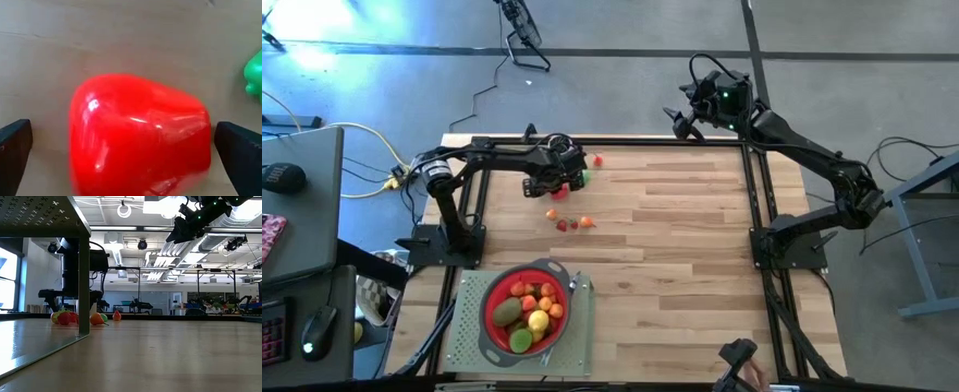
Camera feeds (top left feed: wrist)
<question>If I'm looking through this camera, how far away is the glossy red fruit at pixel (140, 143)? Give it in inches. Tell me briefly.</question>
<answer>3.3 inches.</answer>
